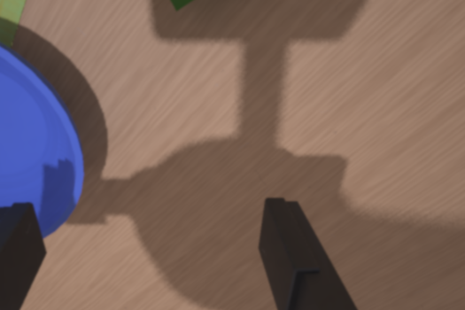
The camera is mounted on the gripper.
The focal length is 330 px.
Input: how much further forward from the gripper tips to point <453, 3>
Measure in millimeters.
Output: 59 mm
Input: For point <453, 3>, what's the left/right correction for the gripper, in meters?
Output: 0.127 m to the right
